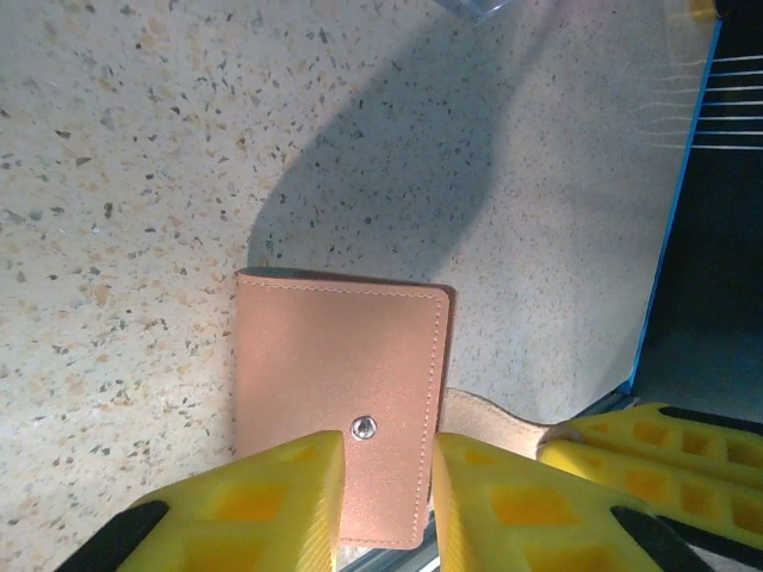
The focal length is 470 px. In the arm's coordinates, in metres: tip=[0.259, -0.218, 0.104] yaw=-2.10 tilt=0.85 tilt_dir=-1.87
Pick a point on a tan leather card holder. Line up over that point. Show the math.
Tan leather card holder: pixel (337, 352)
Where the gripper would land: (178, 332)
Gap right in the picture ≈ 0.036 m
Gap up in the picture ≈ -0.008 m
Picture right, in the arm's axes = (cos(yaw), sin(yaw)) = (cos(-2.10), sin(-2.10)) = (-0.505, -0.863)
Picture up, in the arm's axes = (-sin(yaw), cos(yaw)) = (0.863, -0.505)
Move = gap right * picture right + gap up * picture up = 0.036 * (-0.505, -0.863) + (-0.008) * (0.863, -0.505) = (-0.025, -0.027) m
New position = tip + move = (0.259, -0.218) + (-0.025, -0.027) = (0.234, -0.245) m
Distance to move = sqrt((-0.025)^2 + (-0.027)^2) = 0.037 m
Lined up before the move (within 0.02 m)? 0.037 >= 0.02, so no
